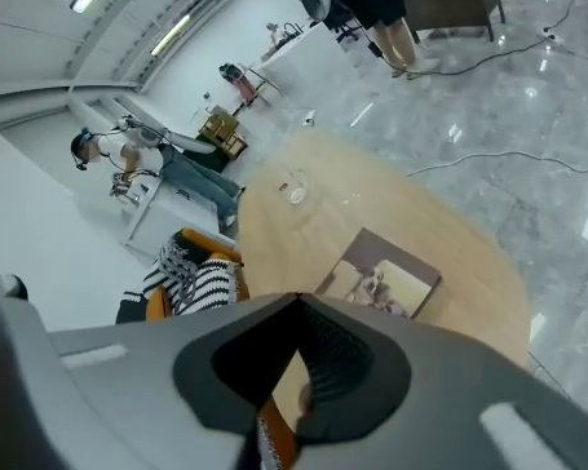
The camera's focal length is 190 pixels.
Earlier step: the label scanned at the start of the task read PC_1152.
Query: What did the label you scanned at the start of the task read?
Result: The label read PC_1152.
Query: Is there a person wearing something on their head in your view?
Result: Yes, a person on the left is wearing dark headgear.
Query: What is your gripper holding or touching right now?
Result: I can't see anything held in my gripper.
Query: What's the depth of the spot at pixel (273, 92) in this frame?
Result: 3.17 m
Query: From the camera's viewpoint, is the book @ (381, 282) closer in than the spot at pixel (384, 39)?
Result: yes
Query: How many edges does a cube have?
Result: Twelve edges
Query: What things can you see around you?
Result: Wooden table, picture-covered flat item, people, striped fabric, cables, shiny grey floor
